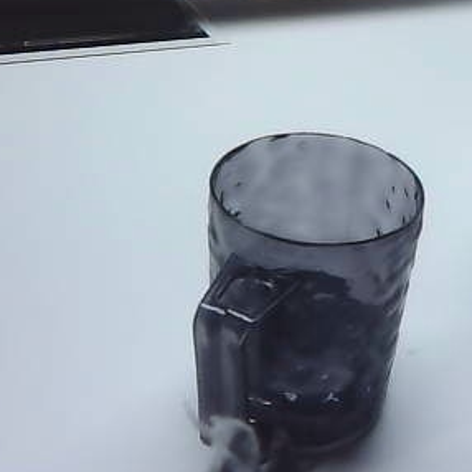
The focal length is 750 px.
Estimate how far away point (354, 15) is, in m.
0.731
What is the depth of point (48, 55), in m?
0.580
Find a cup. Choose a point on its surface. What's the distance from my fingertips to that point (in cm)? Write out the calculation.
Where the fingertips would meet: at (257, 462), depth ~ 9.5 cm
Cup: at (314, 213), depth ~ 30.7 cm
Forward = object depth - fingertip depth = 30.7 - 9.5 = 21.2 cm
Right of the fingertips ~ 0.2 cm
Down from the fingertips ~ -1.7 cm
Total distance = sqrt(forward**2 + right**2 + down**2) = sqrt(21.2**2 + 0.2**2 + (-1.7)**2) = 21.3 cm
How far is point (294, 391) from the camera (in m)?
0.261
